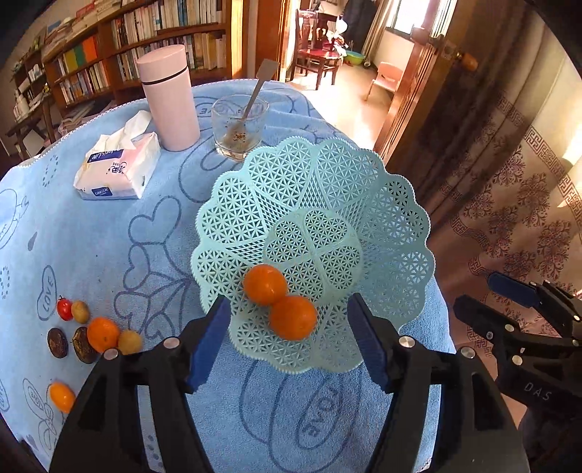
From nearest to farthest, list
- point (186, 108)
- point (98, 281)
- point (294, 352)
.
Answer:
point (294, 352)
point (98, 281)
point (186, 108)

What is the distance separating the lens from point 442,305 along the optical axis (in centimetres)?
19.6

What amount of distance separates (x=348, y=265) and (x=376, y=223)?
5.5cm

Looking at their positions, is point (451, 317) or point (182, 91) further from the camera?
point (451, 317)

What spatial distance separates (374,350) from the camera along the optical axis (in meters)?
0.075

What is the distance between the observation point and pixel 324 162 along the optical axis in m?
0.231

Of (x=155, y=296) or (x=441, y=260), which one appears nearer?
(x=155, y=296)

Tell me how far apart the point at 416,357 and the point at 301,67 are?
106.68 inches

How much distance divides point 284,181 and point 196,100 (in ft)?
0.868

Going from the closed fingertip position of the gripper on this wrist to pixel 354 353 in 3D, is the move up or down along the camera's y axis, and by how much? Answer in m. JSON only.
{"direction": "down", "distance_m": 0.052}

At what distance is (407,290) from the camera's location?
0.593ft

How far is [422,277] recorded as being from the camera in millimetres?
173

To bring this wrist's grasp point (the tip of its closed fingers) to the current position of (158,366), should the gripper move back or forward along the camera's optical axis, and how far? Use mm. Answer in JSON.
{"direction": "back", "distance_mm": 73}

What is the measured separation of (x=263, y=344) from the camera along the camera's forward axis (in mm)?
160

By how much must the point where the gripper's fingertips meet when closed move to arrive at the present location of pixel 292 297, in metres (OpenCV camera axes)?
(0.003, 0.010, 0.044)

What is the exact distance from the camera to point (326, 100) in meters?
1.884

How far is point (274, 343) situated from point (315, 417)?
93 millimetres

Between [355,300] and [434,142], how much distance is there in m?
0.938

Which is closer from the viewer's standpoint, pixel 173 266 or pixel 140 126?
pixel 173 266

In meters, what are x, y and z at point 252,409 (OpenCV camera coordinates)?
(-0.034, 0.156, 0.161)

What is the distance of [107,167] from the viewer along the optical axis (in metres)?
0.204

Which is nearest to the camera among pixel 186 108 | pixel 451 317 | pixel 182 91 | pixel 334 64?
pixel 182 91

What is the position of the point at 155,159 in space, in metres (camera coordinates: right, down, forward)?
(-0.189, -0.115, 0.263)

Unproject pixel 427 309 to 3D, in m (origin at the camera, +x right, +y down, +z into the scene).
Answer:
(0.144, 0.072, 0.193)

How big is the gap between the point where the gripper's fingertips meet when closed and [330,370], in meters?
0.068

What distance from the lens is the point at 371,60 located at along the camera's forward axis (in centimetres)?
291.7

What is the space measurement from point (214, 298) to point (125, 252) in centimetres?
13.9
